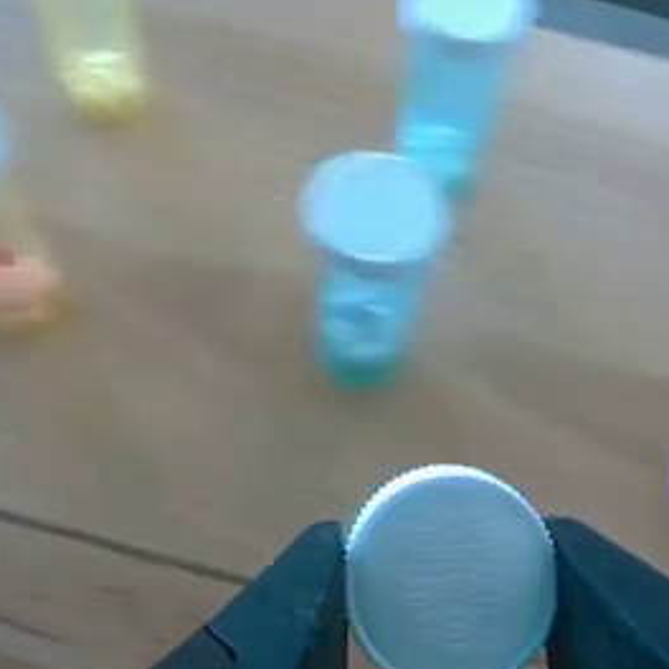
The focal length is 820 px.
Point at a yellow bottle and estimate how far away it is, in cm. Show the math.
Location: (105, 79)
Endpoints: (47, 44), (139, 24)
Apparent size = √((139 − 47)² + (44 − 24)²) = 94 px
Real size ≈ 2.5 cm
Distance from the camera = focal length × real size / apparent size = 820 × 2.5 / 94 = 21.8 cm
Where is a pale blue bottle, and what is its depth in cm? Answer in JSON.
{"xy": [373, 206], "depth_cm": 16.1}
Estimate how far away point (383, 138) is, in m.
0.247
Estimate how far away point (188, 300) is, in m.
0.220
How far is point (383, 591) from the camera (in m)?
0.098
